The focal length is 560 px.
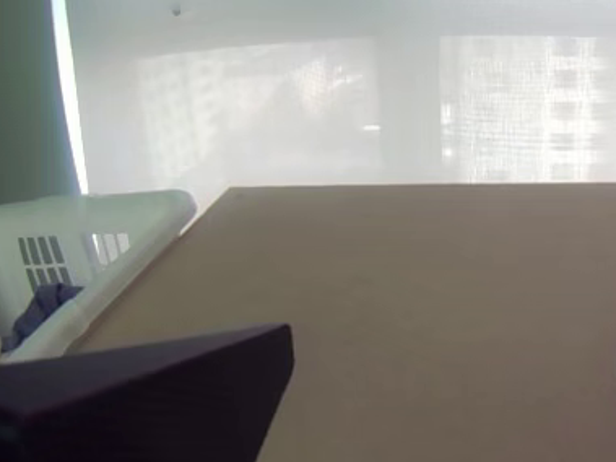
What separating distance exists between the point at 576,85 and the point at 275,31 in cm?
41.0

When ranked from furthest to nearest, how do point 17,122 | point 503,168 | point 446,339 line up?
1. point 17,122
2. point 503,168
3. point 446,339

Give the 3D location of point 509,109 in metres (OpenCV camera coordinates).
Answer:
(0.261, -0.160, 0.689)

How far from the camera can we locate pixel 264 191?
0.530 metres

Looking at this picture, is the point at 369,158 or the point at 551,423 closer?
the point at 551,423

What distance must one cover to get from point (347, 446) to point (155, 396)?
187mm

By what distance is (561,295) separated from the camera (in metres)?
0.314

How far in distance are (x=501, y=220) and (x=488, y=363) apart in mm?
175

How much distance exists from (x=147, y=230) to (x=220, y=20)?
15.99 inches

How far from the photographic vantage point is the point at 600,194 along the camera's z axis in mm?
438

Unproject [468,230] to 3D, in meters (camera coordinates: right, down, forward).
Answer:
(0.121, 0.000, 0.411)

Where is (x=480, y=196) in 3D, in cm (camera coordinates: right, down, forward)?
(14.7, -3.0, 46.3)

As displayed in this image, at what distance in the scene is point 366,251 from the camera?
402 millimetres

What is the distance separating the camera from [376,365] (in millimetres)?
287

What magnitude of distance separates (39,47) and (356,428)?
882mm

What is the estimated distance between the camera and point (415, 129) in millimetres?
737

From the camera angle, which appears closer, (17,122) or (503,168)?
(503,168)

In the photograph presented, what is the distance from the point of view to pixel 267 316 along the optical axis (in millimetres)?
342

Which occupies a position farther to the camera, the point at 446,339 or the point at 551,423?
the point at 446,339

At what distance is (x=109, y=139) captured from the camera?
886 millimetres

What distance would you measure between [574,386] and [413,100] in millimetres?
539

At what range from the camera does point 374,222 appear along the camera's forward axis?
0.443 meters

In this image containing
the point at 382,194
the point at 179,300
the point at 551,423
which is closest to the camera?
the point at 551,423
